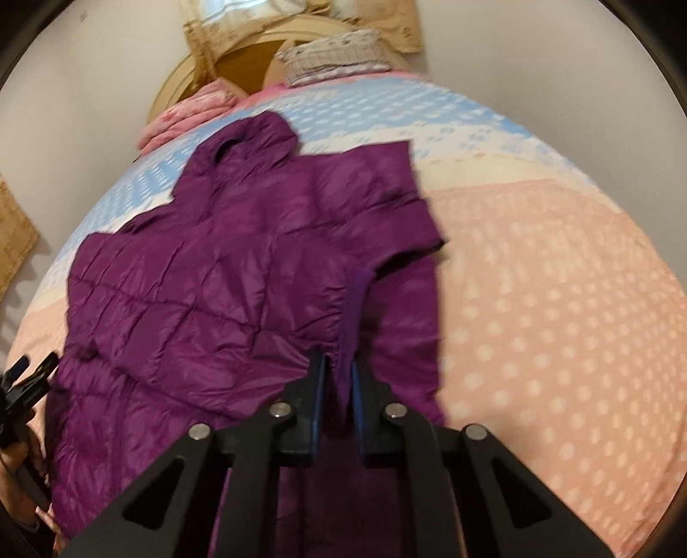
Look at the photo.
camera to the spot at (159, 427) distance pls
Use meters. The camera is 0.129 m from the spot at (159, 427).
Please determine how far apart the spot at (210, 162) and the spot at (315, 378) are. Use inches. About 17.5 in.
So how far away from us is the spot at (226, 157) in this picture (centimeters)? 39.3 cm or so.
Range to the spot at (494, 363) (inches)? The spot at (494, 363) sits about 5.3 in away.
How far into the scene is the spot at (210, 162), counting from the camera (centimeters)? It's about 38.5 cm away.
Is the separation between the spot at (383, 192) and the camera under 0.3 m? Yes
